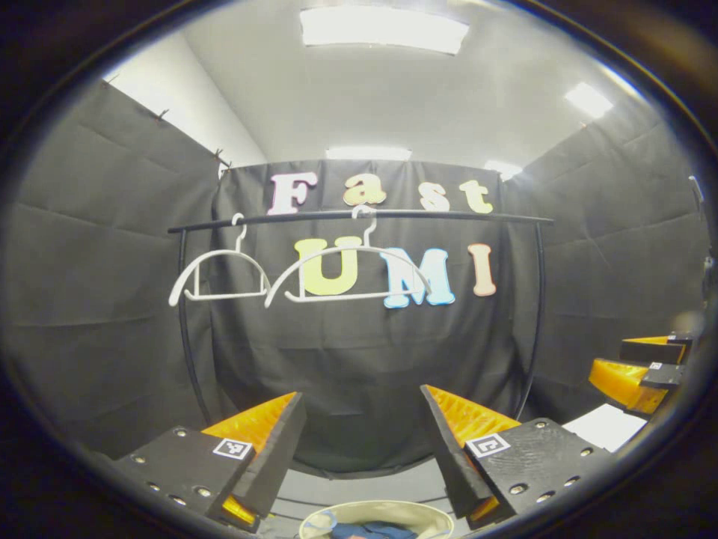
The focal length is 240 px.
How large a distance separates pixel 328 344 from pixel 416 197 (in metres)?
0.930

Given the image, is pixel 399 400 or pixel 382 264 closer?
pixel 399 400

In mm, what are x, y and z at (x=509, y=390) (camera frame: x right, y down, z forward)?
(753, 672, 865)

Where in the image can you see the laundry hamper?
[377, 515]

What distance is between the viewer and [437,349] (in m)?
0.930

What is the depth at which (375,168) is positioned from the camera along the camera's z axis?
126.3 centimetres

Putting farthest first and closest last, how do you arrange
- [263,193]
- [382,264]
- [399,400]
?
[263,193]
[382,264]
[399,400]

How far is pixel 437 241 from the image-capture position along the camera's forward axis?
3.577 feet

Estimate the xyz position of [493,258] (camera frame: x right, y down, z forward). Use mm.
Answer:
(665, -63, 1052)

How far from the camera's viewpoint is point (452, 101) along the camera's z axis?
64.85 inches

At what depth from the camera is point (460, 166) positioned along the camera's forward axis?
1.242 metres

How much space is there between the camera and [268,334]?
3.239 ft

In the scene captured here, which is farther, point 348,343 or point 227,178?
point 227,178

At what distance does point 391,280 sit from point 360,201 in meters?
0.506

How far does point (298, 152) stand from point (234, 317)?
9.037 ft

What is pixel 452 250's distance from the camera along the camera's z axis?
1.070 m

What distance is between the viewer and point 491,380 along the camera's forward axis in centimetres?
88.5

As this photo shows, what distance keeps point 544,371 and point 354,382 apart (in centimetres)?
99.2
